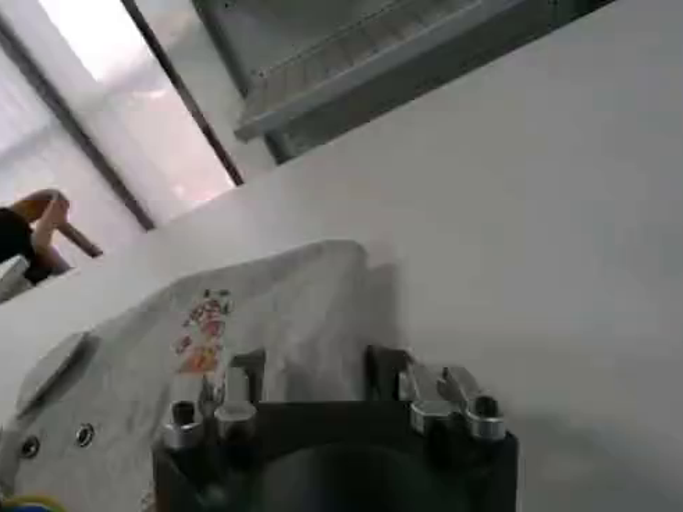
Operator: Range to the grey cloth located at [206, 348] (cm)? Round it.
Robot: 27 centimetres
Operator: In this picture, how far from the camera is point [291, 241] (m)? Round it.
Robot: 0.39 metres
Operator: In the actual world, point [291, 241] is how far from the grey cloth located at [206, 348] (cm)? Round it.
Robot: 14 centimetres
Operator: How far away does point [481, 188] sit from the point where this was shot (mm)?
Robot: 324 millimetres
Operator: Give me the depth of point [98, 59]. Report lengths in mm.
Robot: 1517 millimetres
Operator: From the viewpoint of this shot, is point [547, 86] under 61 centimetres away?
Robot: Yes
